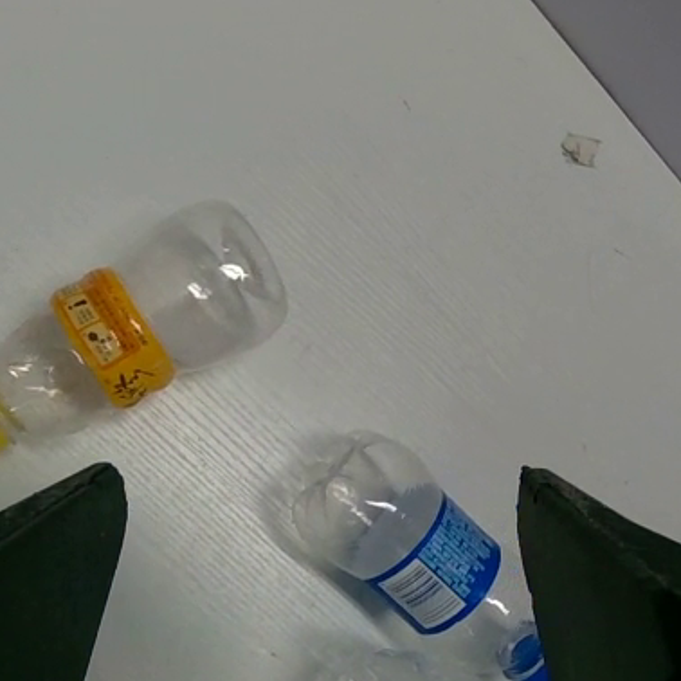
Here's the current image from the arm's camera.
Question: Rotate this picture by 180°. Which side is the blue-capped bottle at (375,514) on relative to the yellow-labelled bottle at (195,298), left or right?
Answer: left

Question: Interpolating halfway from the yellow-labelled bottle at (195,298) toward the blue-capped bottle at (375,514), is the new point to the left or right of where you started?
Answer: right

